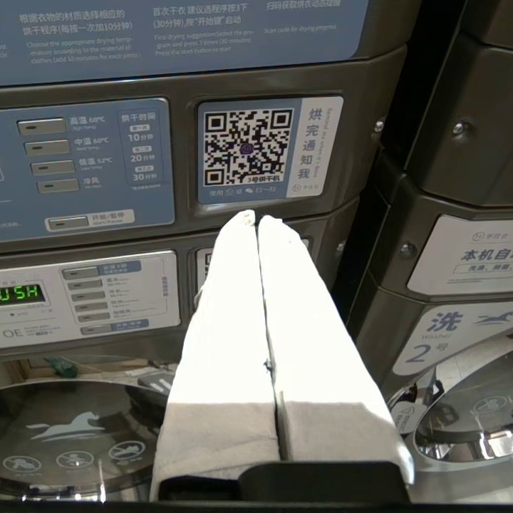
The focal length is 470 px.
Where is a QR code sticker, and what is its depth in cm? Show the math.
Position in the image: (246, 134)
Edges: (204, 148), (289, 146)
Apparent size = sqrt((289 - 204)**2 + (148 - 146)**2) = 85 px
Physical size ~ 6.2 cm
Depth = focal length * physical size / apparent size = 470 * 6.2 / 85 = 34.3 cm
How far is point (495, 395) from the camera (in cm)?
74.7
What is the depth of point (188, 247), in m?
0.395
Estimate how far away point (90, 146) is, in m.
0.305
